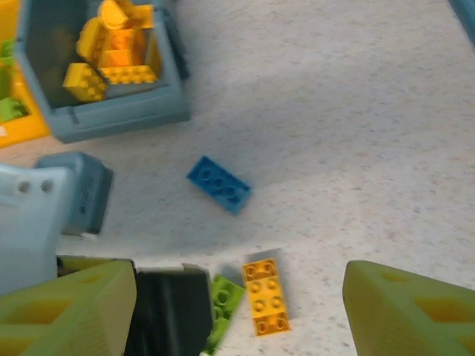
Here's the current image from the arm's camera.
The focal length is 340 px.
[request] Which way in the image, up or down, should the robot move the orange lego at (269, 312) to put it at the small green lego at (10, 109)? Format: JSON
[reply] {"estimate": "up"}
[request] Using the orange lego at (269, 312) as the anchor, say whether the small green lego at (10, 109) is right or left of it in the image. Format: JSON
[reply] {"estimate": "left"}
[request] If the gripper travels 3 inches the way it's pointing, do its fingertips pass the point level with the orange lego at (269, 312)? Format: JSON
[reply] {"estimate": false}
